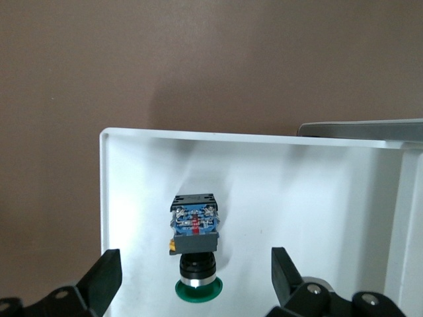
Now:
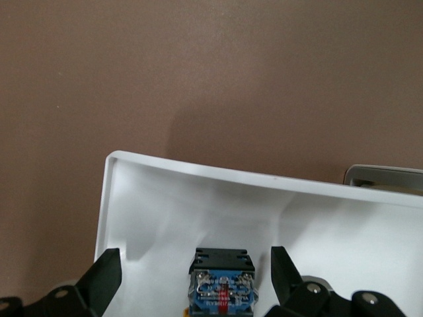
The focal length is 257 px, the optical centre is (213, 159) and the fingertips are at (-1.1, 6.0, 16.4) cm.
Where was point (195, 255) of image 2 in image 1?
[174, 199]
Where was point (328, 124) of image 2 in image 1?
[280, 92]
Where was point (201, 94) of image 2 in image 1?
[172, 76]
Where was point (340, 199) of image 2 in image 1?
[279, 144]
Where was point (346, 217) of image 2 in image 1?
[285, 162]
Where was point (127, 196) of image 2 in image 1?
[121, 161]
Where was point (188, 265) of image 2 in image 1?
[170, 208]
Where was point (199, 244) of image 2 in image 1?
[178, 192]
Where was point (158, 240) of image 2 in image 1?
[147, 191]
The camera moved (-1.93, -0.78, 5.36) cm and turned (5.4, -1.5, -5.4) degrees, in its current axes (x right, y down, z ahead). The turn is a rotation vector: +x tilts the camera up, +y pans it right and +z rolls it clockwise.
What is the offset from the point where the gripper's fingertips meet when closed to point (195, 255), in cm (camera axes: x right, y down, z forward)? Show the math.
In image 1: (174, 199)
Lens distortion: small
Corrected for the turn = (174, 199) rotated by (-5.4, 1.5, 5.4) degrees = (175, 220)
Disparity in y = 220 - 255 = -35 px
Pixels from centre = 220 - 159 = 61 px
Depth = (focal length × move down - pixels from centre × move ahead) / disparity = (257 × (-0.78) - 61 × 5.36) / (-35) = (-200.46 - 326.96) / (-35) = -527.42 / (-35) = 15.1 cm
Right of the camera = (x - centre x) × depth / focal length = (195 - 213) × 15.1 / 257 = -1.1 cm
Down from the camera = (y - centre y) × depth / focal length = (255 - 159) × 15.1 / 257 = 5.6 cm
Offset = (right, down, depth) - fingertips = (-1.1, 5.6, 15.1) - (-1.1, 6.0, 16.4) = (0.0, -0.4, -1.3) cm
Between the fingers? yes
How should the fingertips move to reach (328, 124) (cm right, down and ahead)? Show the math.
In image 1: (280, 92)
Lens distortion: small
Corrected for the turn = (280, 92) rotated by (-5.4, 1.5, 5.4) degrees = (291, 124)
Disparity in x = 291 - 328 = -37 px
Pixels from centre = 291 - 213 = 78 px
Depth = (focal length × move right - pixels from centre × move ahead) / disparity = (257 × (-1.93) - 78 × 5.36) / (-37) = (-496.01 - 418.08) / (-37) = -914.09 / (-37) = 24.7 cm
Right of the camera ≈ 11.2 cm
Down from the camera ≈ -3.4 cm
Offset = (right, down, depth) - fingertips = (11.2, -3.4, 24.7) - (-1.1, 6.0, 16.4) = (12.3, -9.4, 8.3) cm
Between the fingers? no
